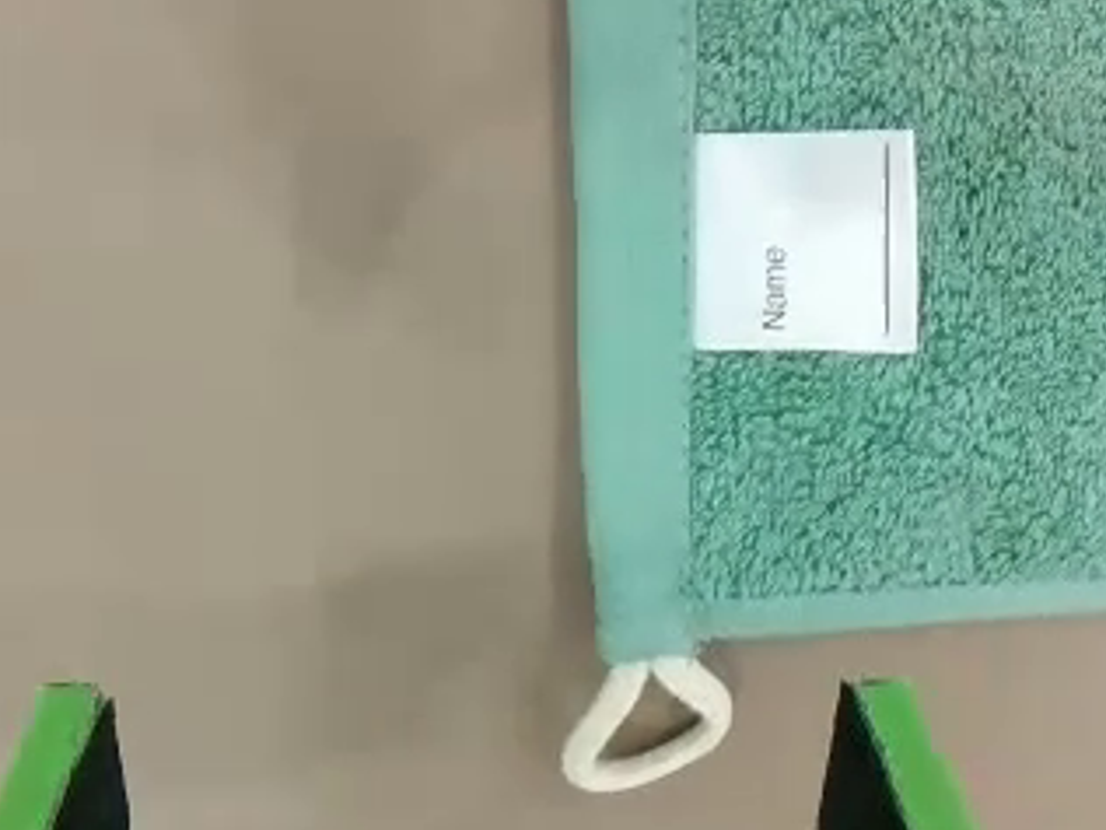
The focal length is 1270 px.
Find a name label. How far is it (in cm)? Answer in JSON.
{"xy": [810, 246], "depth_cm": 17.9}
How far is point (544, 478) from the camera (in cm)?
19.4
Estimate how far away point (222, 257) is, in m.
0.18
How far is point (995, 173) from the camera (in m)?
0.17
